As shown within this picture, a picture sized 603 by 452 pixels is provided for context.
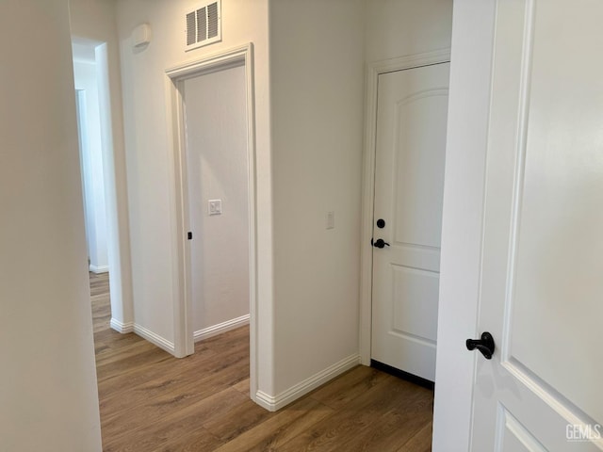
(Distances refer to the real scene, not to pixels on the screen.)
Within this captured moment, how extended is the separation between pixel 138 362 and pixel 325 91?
7.87ft

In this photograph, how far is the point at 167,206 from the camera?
3074 mm

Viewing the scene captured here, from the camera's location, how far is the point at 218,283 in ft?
11.9

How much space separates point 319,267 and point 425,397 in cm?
108

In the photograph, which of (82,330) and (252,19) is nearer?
(82,330)

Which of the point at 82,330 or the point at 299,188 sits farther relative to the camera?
the point at 299,188

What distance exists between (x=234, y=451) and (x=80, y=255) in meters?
1.32

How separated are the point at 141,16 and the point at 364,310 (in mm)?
2754

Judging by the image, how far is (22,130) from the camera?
1270 millimetres

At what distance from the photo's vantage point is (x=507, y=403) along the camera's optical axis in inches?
43.0

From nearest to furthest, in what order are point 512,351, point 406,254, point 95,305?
point 512,351 < point 406,254 < point 95,305

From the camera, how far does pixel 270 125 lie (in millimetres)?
2277

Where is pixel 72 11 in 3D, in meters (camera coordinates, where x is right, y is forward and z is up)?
(-1.73, 3.09, 1.62)

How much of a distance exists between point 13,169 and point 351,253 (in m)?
2.12

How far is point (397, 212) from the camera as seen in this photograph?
9.23 ft

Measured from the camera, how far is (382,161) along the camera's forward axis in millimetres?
2836

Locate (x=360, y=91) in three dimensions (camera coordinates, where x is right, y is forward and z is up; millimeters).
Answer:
(406, 2826, 927)

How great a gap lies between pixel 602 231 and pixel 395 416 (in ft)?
6.66

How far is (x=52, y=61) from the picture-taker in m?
1.35

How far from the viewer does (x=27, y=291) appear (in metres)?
1.31

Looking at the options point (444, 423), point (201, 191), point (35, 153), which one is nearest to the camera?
point (35, 153)

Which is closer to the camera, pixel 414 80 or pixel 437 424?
pixel 437 424

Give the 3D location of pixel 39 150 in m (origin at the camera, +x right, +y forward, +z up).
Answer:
(-0.85, 1.32, 0.24)
